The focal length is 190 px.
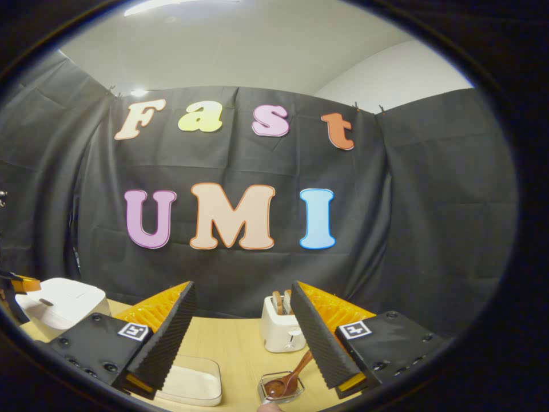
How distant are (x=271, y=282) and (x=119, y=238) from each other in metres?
0.748

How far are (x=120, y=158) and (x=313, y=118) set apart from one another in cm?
113.6

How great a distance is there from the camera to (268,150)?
88.8 centimetres

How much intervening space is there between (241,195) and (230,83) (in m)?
2.294

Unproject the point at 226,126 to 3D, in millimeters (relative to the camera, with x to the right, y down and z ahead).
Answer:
(-237, -477, 857)

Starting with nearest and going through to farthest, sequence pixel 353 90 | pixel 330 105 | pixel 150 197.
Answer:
pixel 150 197, pixel 330 105, pixel 353 90

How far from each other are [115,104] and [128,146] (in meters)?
0.422

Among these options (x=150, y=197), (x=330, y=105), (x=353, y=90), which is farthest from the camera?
(x=353, y=90)

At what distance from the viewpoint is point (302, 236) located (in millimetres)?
820

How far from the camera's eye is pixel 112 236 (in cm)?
59.2

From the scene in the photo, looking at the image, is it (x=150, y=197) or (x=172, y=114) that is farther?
(x=172, y=114)

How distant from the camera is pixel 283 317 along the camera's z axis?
17.46 inches

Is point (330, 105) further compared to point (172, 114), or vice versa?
point (330, 105)

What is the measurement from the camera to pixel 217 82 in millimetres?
1908

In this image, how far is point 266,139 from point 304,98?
55.2 centimetres

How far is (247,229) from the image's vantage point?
777 mm

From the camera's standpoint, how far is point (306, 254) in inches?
31.62

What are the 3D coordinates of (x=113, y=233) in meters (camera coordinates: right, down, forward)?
(-0.729, 0.143, 0.595)

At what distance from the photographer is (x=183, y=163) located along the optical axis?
0.749 metres

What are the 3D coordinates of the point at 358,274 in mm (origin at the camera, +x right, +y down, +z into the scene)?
(440, 380, 805)

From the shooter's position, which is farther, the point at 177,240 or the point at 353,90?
the point at 353,90

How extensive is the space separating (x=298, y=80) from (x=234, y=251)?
9.524ft

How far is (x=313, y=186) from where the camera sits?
88.9 centimetres
